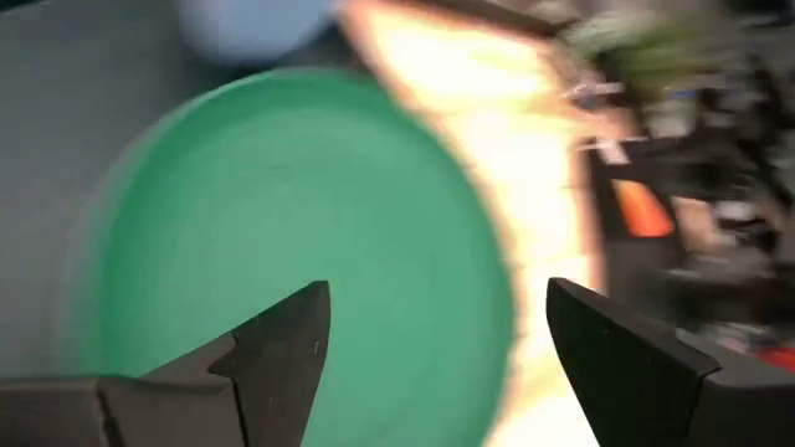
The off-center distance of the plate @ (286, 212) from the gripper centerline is 7.6 centimeters to the left.
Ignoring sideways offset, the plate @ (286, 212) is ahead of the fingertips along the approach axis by 12.1 centimeters.
